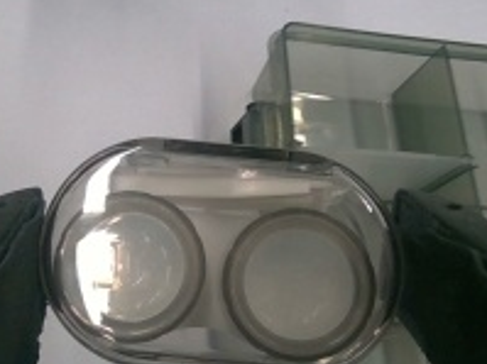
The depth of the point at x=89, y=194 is 7.9 centimetres.
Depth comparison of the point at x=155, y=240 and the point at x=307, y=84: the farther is the point at x=307, y=84.
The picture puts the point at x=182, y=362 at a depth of 7.6 centimetres.
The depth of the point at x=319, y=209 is 8.2 centimetres.
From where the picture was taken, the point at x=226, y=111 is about 22.1 centimetres away.
